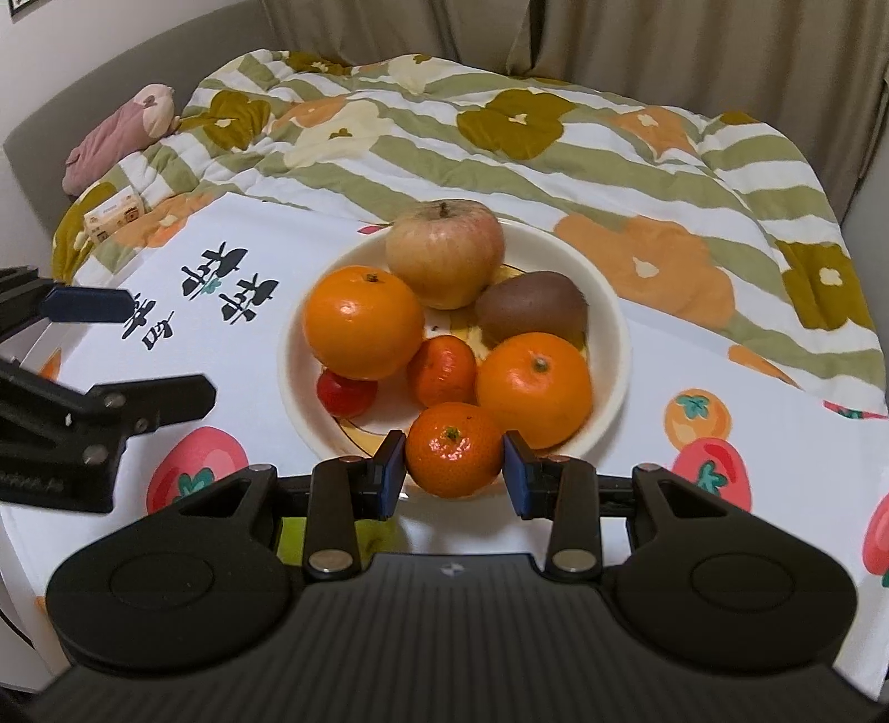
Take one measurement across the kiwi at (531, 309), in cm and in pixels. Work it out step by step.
Actual size ~ 6.5 cm
Endpoints: (474, 309), (587, 310)
Size in pixels = sqrt((587 - 474)**2 + (310 - 309)**2) = 113 px
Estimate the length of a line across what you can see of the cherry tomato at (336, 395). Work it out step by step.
Actual size ~ 3.1 cm
Endpoints: (316, 390), (372, 404)
Size in pixels = sqrt((372 - 316)**2 + (404 - 390)**2) = 58 px
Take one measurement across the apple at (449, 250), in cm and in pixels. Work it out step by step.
Actual size ~ 6.3 cm
Endpoints: (412, 212), (485, 287)
Size in pixels = sqrt((485 - 412)**2 + (287 - 212)**2) = 105 px
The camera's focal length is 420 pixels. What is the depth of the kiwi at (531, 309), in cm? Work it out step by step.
Distance = focal length * actual size / size in pixels = 420 * 6.5 / 113 = 24.2 cm
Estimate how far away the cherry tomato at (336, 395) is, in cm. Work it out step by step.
Distance = focal length * actual size / size in pixels = 420 * 3.1 / 58 = 22.4 cm
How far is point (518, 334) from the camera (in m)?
0.226
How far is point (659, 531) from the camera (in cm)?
6.1
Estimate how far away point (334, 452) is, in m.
0.184
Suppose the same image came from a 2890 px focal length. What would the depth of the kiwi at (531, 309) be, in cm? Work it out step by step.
Distance = focal length * actual size / size in pixels = 2890 * 6.5 / 113 = 166.2 cm
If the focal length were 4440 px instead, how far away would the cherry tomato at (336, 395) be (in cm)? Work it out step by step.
Distance = focal length * actual size / size in pixels = 4440 * 3.1 / 58 = 237.3 cm
